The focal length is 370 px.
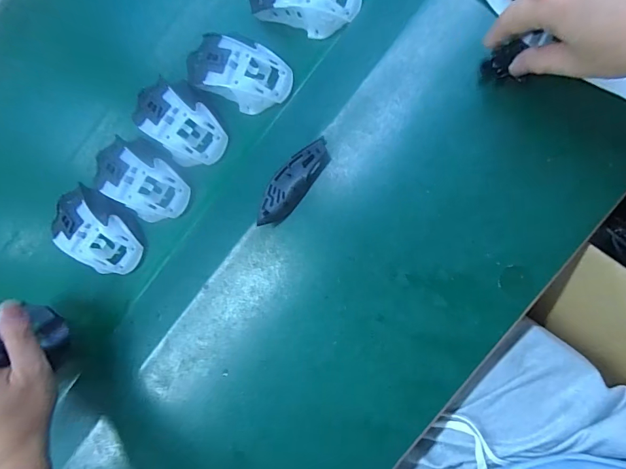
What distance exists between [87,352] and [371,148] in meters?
0.36

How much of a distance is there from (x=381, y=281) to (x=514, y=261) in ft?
0.40

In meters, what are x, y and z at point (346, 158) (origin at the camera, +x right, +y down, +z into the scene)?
(0.034, -0.075, 0.364)

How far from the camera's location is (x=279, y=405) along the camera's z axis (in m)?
0.37

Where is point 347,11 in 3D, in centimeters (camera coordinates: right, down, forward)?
(3.6, -22.6, 37.6)

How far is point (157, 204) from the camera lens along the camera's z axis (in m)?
0.40

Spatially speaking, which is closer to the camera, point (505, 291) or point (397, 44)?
point (505, 291)

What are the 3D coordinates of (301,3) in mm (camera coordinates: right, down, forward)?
(-10, -228, 370)

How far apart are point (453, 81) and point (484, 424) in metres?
0.34

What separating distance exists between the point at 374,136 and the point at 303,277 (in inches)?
6.14

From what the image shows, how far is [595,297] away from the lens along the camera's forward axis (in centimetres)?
35.2

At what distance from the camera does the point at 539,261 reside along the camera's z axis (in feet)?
1.03

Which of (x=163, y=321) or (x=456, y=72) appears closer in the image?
(x=456, y=72)

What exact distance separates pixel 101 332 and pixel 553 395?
0.47 m

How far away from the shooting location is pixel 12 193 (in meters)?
0.72

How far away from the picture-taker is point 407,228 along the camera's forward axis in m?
0.35

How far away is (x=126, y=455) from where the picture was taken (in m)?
0.40

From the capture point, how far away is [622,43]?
218 millimetres

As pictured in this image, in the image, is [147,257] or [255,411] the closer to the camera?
[255,411]

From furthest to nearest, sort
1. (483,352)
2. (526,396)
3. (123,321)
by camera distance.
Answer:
(123,321) → (526,396) → (483,352)

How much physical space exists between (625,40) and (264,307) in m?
0.35

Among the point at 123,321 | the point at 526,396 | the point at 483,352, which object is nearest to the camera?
the point at 483,352

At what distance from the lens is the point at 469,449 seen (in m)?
0.37
